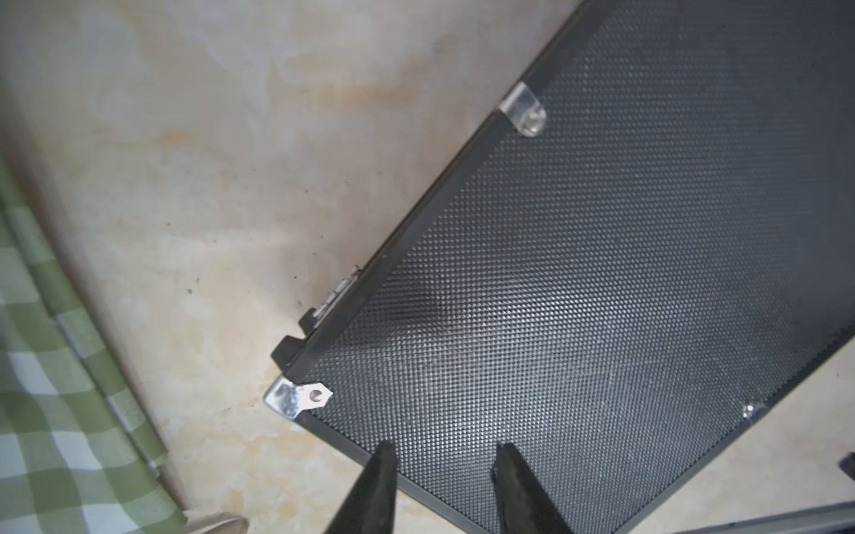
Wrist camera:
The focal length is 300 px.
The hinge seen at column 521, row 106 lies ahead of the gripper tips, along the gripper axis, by 2.1 in.
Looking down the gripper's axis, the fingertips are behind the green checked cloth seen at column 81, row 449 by 1.7 in.
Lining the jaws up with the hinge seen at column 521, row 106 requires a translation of 1.2 in right and 3.5 in up.
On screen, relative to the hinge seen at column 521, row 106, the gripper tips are lower.
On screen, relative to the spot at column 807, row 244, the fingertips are lower.
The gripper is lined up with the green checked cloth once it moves 7.6 in left and 2.6 in down.
